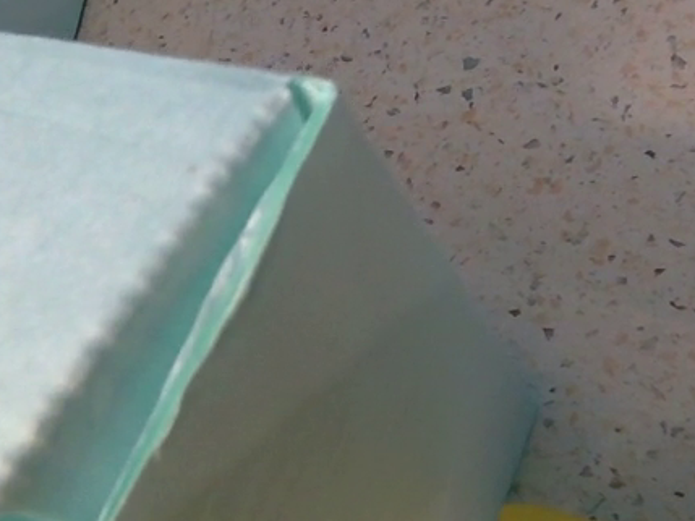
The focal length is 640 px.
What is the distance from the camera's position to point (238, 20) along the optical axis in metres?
0.210

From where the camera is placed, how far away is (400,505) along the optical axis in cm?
7.8

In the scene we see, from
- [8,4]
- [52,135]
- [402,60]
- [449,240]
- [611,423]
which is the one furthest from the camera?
[8,4]

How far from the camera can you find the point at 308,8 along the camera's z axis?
197 mm

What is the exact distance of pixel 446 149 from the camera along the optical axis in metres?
0.160

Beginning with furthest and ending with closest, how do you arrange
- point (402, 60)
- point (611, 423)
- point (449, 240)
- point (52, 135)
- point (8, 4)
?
point (8, 4), point (402, 60), point (449, 240), point (611, 423), point (52, 135)

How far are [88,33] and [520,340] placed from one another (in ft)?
0.670

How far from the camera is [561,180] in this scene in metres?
0.143

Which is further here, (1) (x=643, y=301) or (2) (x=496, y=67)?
(2) (x=496, y=67)

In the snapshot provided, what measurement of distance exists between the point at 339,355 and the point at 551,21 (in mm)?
127

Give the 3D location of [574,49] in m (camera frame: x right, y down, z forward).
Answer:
(0.053, -0.050, 0.152)

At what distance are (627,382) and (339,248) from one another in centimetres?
9.2

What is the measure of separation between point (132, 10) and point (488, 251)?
171 millimetres

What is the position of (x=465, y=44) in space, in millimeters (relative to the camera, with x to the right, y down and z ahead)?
(30, -55, 166)

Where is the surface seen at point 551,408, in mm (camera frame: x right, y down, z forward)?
(42, 31, 129)

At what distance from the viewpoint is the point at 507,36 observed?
161 millimetres

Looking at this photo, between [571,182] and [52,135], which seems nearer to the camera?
[52,135]

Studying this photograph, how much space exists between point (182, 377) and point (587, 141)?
122 millimetres

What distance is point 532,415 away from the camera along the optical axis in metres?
0.126

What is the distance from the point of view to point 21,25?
0.228 meters

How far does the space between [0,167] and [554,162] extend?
0.117 metres

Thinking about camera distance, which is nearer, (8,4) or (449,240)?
(449,240)

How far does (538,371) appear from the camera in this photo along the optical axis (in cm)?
13.2
